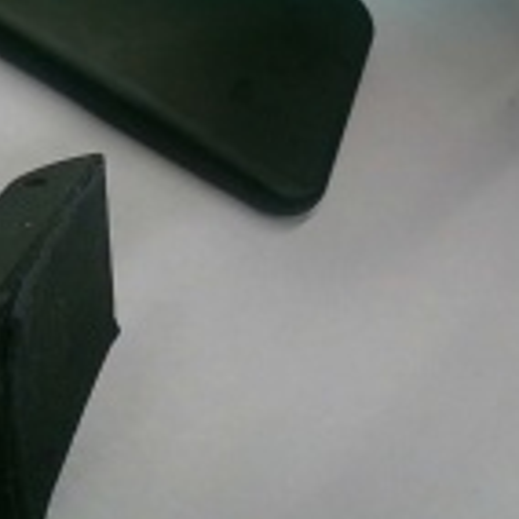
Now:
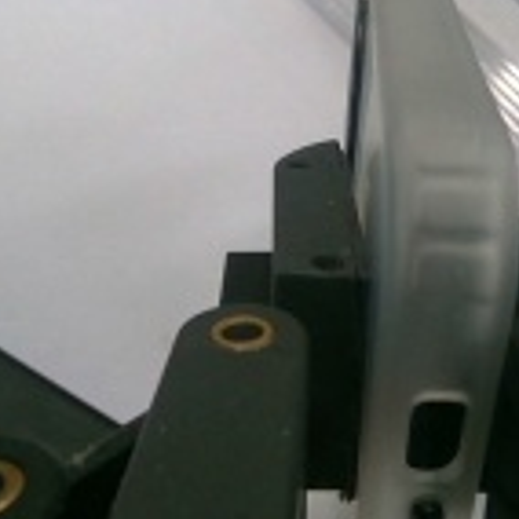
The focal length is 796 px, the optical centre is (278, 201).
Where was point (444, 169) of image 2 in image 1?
moved
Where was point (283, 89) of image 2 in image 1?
out of view
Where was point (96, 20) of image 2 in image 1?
out of view
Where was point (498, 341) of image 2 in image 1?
on the gripper
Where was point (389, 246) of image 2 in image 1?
moved
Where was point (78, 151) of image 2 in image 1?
out of view
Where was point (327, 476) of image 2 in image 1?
on the gripper
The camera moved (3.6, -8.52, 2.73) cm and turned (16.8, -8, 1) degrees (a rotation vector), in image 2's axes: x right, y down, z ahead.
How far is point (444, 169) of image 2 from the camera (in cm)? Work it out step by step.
In image 1: it moved, so can't triangulate
Depth ≈ 7.3 cm
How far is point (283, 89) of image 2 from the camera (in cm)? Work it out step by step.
In image 1: out of view, so can't triangulate
Depth ≈ 32.9 cm
